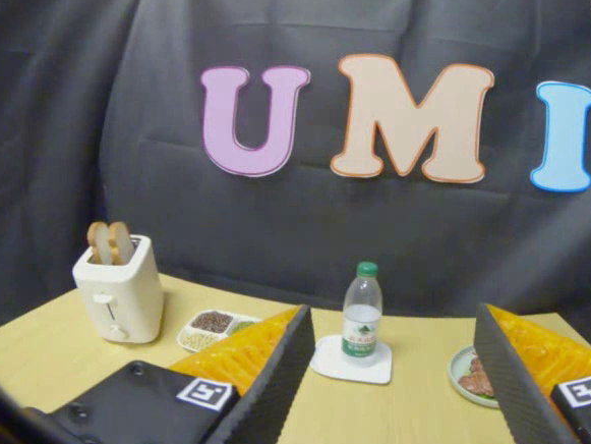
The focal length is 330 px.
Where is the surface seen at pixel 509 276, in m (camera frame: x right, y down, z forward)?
(0.475, 0.162, 0.645)

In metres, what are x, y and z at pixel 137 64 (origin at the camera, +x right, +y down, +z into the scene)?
(-0.514, -0.483, 0.807)

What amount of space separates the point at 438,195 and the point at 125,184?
0.865 m

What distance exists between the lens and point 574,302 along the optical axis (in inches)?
24.06

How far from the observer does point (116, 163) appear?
0.904 metres

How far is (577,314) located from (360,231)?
2.119 feet

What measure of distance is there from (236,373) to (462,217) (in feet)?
2.212

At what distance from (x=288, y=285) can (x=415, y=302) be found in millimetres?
311

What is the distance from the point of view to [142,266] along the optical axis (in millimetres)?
573

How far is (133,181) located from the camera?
2.937 ft

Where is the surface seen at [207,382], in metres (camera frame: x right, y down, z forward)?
(-0.028, 0.050, 0.079)

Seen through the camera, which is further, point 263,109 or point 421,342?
point 263,109

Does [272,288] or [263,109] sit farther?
[272,288]

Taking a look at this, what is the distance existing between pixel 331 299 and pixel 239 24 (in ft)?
2.643

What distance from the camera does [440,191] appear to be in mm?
650

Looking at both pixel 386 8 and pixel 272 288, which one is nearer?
pixel 386 8

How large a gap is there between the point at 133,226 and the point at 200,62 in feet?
1.839

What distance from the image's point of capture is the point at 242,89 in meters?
0.727

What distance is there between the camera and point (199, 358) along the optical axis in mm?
102

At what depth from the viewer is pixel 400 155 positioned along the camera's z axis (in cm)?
65.5

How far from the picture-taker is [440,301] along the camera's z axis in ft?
2.354
